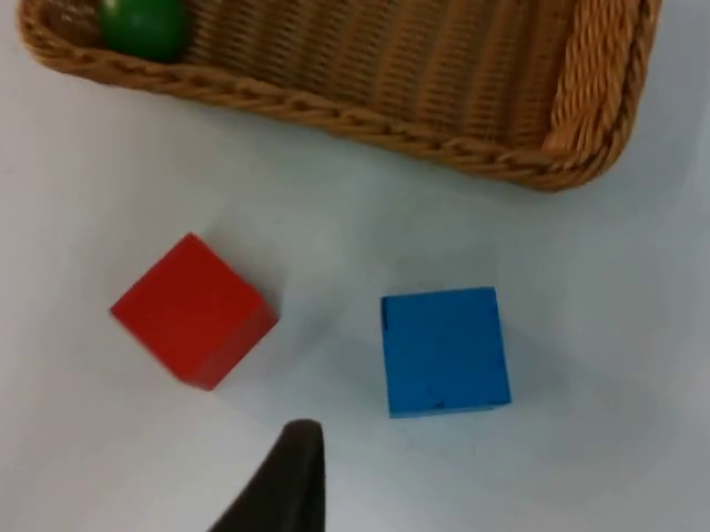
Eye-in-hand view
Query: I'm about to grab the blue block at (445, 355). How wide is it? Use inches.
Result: 1.9 inches
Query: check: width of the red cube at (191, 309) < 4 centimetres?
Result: no
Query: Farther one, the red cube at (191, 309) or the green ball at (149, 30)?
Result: the green ball
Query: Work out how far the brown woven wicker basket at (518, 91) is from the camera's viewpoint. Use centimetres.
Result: 34.3 centimetres
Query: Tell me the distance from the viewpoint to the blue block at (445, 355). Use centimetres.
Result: 27.7 centimetres
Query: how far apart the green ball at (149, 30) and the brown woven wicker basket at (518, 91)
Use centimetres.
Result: 18.6 centimetres
